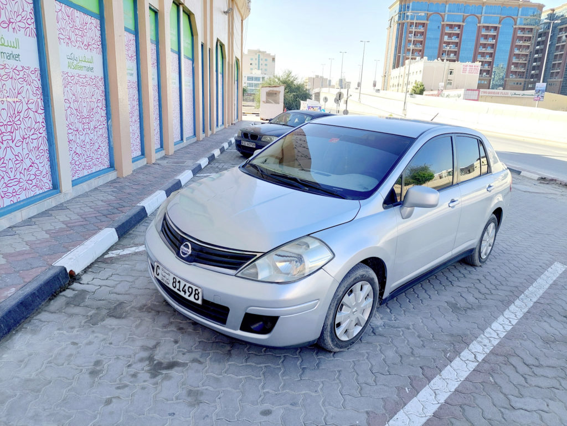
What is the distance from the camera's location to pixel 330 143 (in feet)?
12.7

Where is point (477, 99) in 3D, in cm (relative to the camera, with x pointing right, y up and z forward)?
(3398, 1998, 7312)

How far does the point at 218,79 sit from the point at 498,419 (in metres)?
20.5

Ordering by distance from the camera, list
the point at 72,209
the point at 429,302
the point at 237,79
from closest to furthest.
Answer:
the point at 429,302
the point at 72,209
the point at 237,79

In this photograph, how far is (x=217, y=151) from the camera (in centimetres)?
1249

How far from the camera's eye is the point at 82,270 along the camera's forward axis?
402 cm

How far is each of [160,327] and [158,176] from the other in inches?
219

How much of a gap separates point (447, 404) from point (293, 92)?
6573cm

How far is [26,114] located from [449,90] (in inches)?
3301

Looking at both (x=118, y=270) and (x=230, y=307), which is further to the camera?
(x=118, y=270)

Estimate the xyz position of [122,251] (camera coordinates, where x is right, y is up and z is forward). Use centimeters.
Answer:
(-178, -42, 459)

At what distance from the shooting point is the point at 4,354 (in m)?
2.76

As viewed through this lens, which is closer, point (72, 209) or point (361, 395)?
point (361, 395)

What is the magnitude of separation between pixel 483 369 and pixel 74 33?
270 inches

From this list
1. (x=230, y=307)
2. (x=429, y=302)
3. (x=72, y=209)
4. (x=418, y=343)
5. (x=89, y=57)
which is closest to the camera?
(x=230, y=307)

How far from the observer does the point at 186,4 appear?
39.6 ft

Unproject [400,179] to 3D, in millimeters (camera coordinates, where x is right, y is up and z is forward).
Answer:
(933, 268, 3334)

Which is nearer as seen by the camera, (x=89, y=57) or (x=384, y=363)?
(x=384, y=363)

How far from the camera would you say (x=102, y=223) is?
201 inches

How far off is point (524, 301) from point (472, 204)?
1074 mm

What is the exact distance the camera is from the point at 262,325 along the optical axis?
2609mm

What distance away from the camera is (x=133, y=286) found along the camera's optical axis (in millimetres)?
3781

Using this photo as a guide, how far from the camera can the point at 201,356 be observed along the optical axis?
287cm
